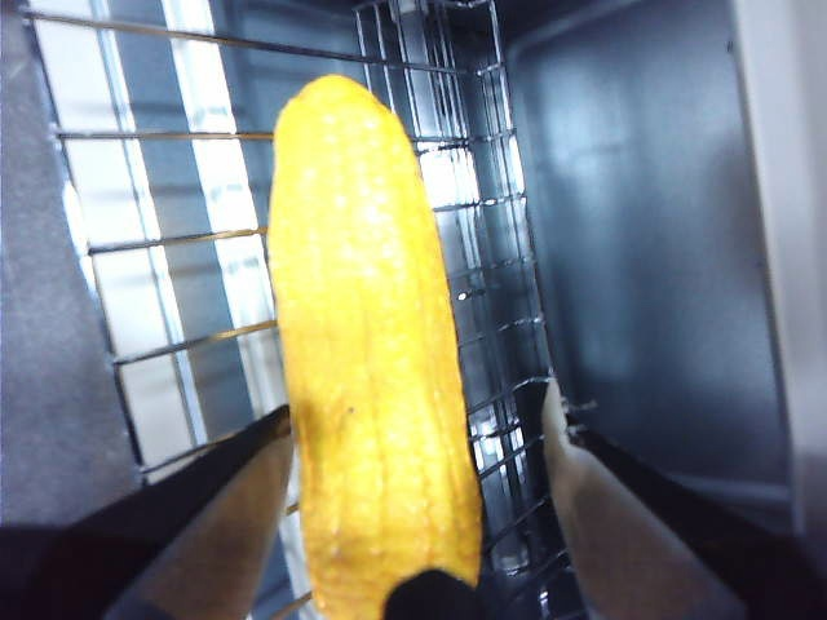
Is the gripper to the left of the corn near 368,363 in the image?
No.
